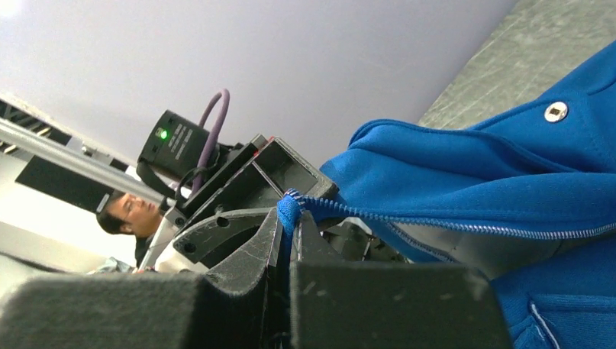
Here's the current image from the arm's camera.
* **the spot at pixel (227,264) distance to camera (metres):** 0.083
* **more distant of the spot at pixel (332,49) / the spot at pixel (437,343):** spot at pixel (332,49)
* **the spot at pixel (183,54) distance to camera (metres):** 0.658
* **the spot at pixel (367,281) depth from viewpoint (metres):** 0.033
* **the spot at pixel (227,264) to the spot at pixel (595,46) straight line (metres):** 0.586
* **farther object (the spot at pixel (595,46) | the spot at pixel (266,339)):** spot at pixel (595,46)
